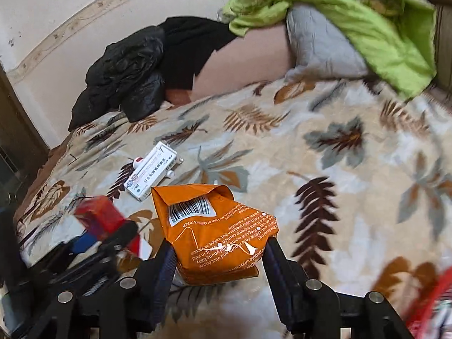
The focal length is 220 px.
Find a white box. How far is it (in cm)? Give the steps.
Position in the image: (152, 174)
Opposite edges: (130, 194), (171, 148)
Apparent span = sqrt((171 - 130)^2 + (194 - 148)^2) = 62 px
True span ≈ 11.6 cm
Depth = focal length * true span / apparent span = 220 * 11.6 / 62 = 41.2 cm
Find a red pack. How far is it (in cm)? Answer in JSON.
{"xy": [99, 218], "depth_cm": 18.9}
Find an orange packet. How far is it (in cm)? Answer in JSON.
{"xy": [213, 230], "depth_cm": 12.2}
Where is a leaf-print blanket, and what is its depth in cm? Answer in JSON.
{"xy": [347, 166], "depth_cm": 29.4}
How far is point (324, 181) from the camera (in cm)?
28.8
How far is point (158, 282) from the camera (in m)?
0.081
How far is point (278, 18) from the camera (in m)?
0.583
